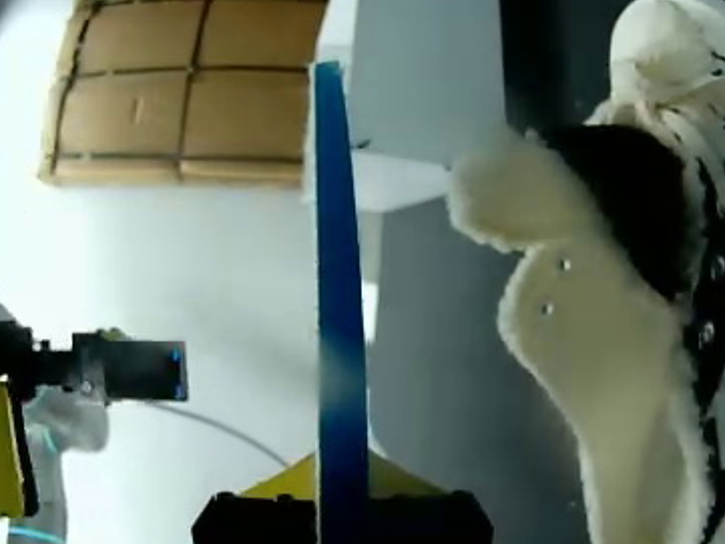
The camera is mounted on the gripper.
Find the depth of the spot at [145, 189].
about 1.399 m
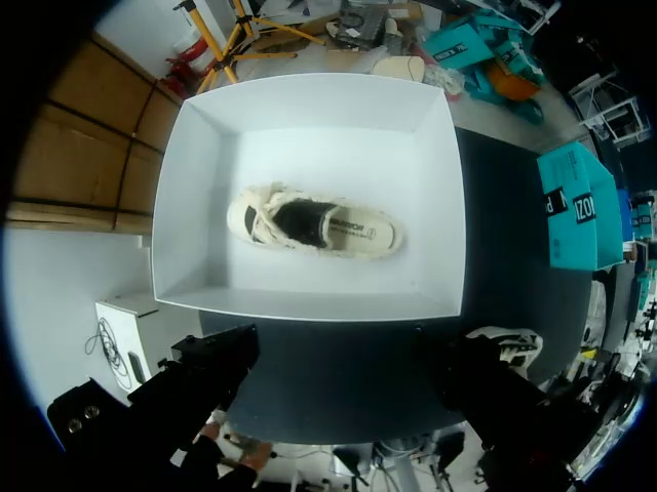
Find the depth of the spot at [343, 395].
about 0.348 m
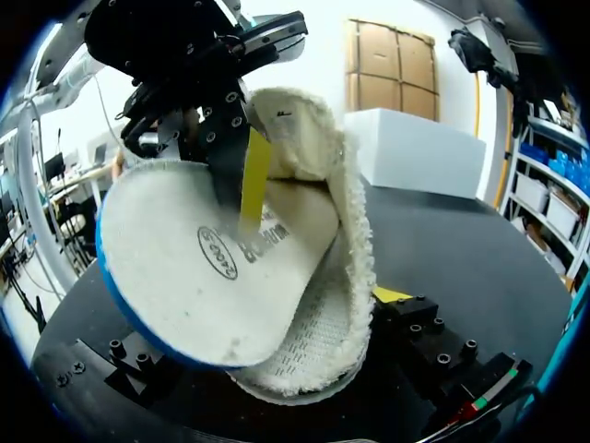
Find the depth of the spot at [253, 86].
about 1.228 m
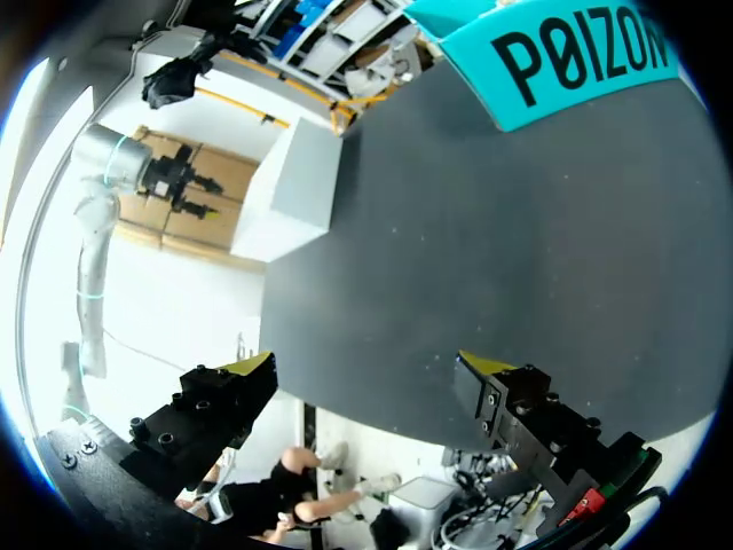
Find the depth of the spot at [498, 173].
about 0.245 m
